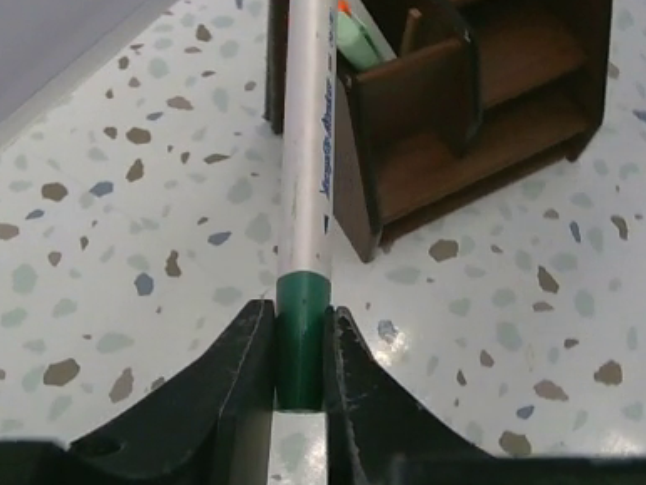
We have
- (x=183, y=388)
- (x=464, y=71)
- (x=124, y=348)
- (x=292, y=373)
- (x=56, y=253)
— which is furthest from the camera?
(x=56, y=253)

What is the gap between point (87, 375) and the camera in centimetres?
39.4

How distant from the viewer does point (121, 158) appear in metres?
0.467

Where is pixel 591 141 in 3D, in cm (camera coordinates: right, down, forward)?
(20.5, -7.7, 48.9)

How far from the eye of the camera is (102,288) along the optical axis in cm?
42.0

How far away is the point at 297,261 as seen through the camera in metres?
0.148

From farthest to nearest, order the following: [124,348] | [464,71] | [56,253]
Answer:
[56,253] → [124,348] → [464,71]

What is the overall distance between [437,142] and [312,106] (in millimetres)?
277

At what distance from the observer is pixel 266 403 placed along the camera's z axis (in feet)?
0.396

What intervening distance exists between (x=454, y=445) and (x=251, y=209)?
380mm

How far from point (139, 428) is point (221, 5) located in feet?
1.701

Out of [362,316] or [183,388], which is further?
[362,316]

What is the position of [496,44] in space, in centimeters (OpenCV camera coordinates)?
(11.1, -12.8, 41.1)

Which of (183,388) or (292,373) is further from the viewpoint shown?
(292,373)

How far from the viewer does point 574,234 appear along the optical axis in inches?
17.71

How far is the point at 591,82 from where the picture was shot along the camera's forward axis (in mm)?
423

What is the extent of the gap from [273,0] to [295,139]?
0.760 feet

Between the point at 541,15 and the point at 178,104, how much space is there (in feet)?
0.881

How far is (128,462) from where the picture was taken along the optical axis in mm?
66

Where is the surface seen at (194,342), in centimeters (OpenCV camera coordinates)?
(-7.9, 6.1, 40.6)

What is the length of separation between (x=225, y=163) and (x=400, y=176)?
13.3 cm

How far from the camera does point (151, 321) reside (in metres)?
0.411

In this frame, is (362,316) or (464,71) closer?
(464,71)
